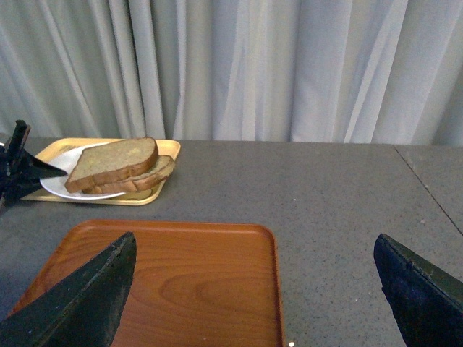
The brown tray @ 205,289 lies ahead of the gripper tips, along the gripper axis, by 161 millimeters.
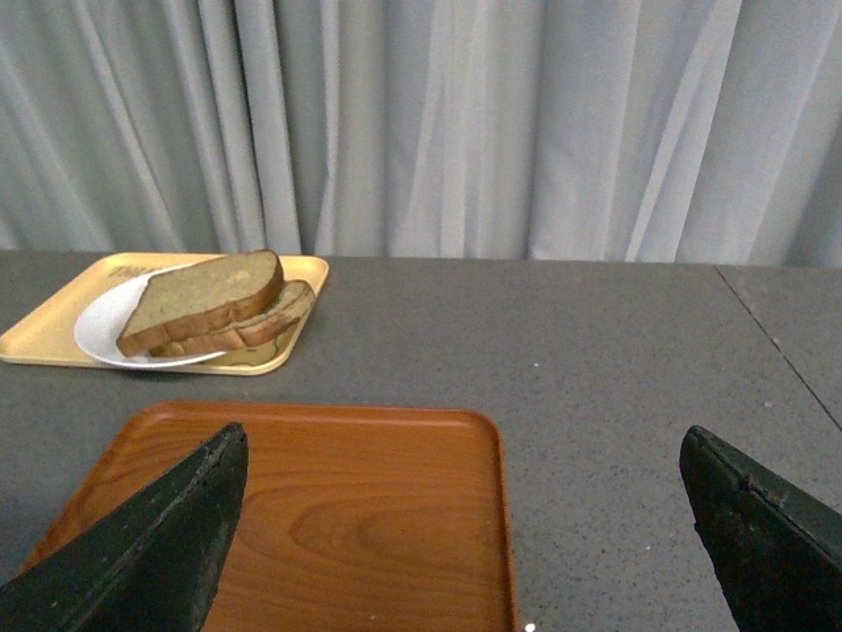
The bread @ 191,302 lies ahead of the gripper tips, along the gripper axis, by 347 millimeters.
